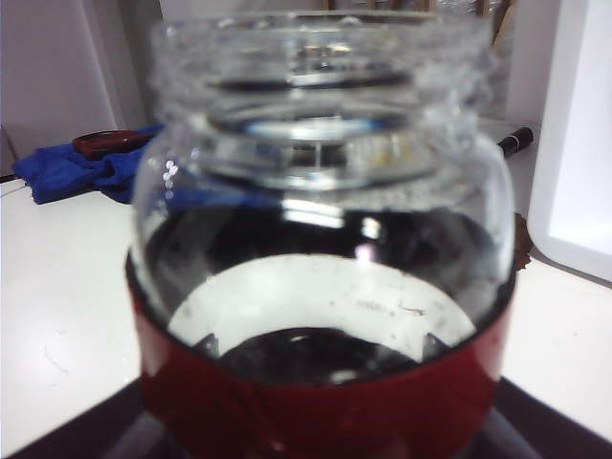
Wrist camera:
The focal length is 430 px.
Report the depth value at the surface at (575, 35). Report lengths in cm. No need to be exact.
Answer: 18 cm
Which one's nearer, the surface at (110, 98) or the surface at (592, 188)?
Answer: the surface at (592, 188)
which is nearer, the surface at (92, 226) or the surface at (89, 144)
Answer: the surface at (92, 226)
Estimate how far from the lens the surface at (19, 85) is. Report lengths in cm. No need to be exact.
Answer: 266 cm
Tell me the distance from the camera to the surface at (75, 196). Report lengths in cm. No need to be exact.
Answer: 38 cm
